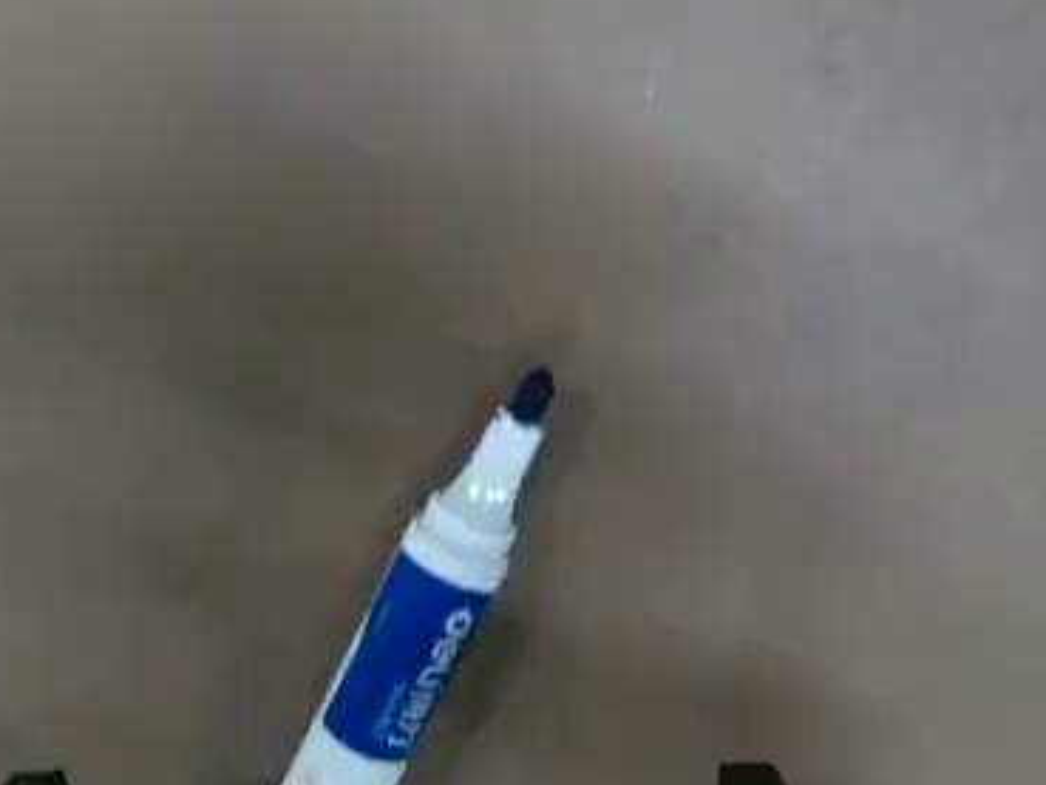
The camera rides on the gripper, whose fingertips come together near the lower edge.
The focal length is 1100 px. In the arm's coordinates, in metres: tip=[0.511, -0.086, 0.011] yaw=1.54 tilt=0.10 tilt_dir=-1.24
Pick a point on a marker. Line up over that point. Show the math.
Marker: at (426, 610)
Where the gripper would land: (405, 774)
Error right in the image ≈ 0.004 m
Error up in the image ≈ 0.025 m
Image right, in the arm's axes = (cos(yaw), sin(yaw)) = (cos(1.54), sin(1.54)) = (0.031, 1.000)
Image up, in the arm's axes = (-sin(yaw), cos(yaw)) = (-1.000, 0.031)
Move = error right · image right + error up · image up = 0.004 · (0.031, 1.000) + 0.025 · (-1.000, 0.031) = (-0.025, 0.005) m
Goal = tip + move = (0.511, -0.086) + (-0.025, 0.005) = (0.486, -0.081) m
Length of the move = √((-0.025)² + 0.005²) = 0.025 m
Already lined up (within 0.02 m)? 0.025 ≥ 0.02, so no
